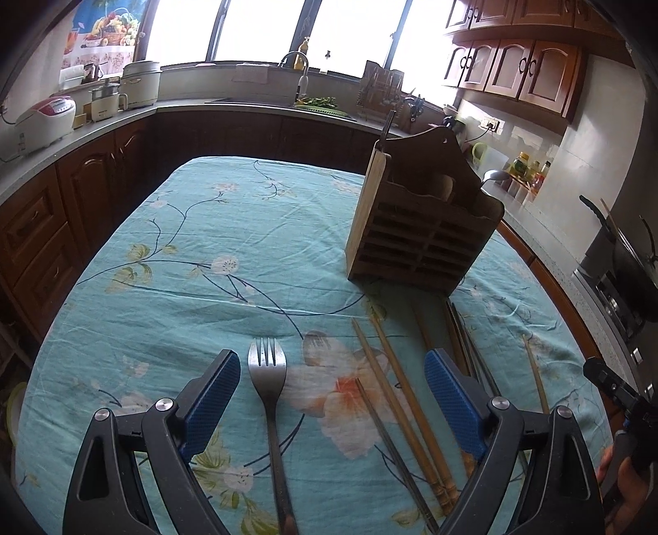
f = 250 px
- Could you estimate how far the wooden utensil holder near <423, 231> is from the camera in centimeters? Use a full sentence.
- From the lens, the wooden utensil holder near <423, 231> is about 24.3 centimeters away.
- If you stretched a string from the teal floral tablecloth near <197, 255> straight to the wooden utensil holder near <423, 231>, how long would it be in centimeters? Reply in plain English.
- Straight-line distance, the teal floral tablecloth near <197, 255> to the wooden utensil holder near <423, 231>: 24.3 centimeters.
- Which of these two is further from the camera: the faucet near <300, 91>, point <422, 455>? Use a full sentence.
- From the camera's viewpoint, the farther of the faucet near <300, 91> and point <422, 455> is the faucet near <300, 91>.
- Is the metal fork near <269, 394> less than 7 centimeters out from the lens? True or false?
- false
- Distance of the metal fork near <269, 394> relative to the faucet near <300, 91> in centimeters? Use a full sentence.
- The 3D distance between the faucet near <300, 91> and the metal fork near <269, 394> comes to 165.4 centimeters.
